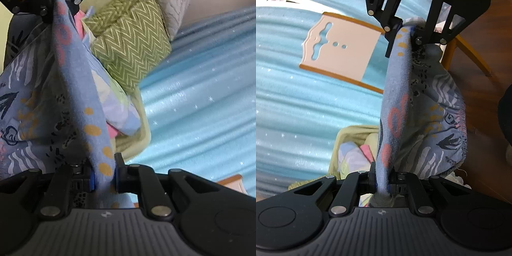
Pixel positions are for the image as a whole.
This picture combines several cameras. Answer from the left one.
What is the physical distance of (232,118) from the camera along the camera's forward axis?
2.917ft

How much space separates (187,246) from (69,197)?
0.047m

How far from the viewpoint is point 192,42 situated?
1.120m

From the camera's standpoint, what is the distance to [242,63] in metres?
0.982

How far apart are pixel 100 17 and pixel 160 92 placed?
23.05 inches

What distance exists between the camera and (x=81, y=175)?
3.68 inches

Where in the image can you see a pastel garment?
(120,111)

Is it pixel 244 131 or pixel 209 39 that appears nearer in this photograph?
pixel 244 131

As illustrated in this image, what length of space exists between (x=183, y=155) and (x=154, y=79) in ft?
1.626

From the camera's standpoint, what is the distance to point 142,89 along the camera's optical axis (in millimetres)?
1136

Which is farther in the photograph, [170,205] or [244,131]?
[244,131]

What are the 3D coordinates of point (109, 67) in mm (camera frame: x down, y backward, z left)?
(-237, -716, 70)

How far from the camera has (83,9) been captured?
696mm

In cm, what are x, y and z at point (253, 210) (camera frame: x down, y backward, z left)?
(3.1, -5.4, -4.7)

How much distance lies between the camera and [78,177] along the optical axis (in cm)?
9.1

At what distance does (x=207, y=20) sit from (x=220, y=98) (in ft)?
2.189

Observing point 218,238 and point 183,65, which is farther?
point 183,65

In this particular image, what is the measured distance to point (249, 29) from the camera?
1.017 meters
